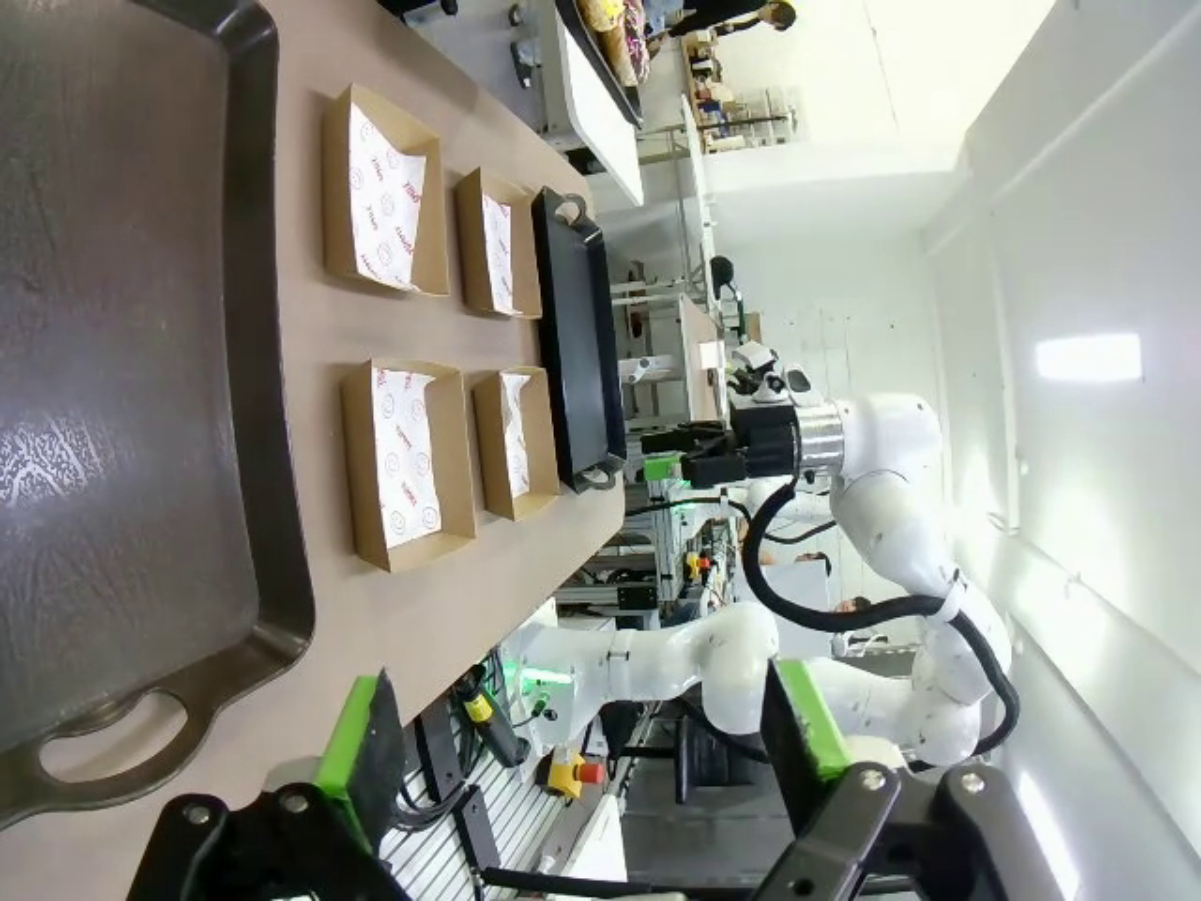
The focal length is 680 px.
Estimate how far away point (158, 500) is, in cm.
27.8
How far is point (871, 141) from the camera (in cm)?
387.6
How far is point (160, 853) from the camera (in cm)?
7.9
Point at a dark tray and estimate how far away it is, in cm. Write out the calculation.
Position in the image: (577, 329)
Endpoints: (562, 196), (593, 487)
Apparent span = √((593 - 562)² + (487 - 196)²) = 293 px
Physical span ≈ 41.1 cm
Distance from the camera = focal length × physical span / apparent span = 680 × 41.1 / 293 = 95.4 cm
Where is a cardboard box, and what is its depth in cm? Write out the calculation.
Position in the image: (443, 393)
Endpoints: (400, 360), (418, 566)
Apparent span = √((418 - 400)² + (566 - 360)²) = 207 px
Physical span ≈ 15.6 cm
Distance from the camera = focal length × physical span / apparent span = 680 × 15.6 / 207 = 51.2 cm
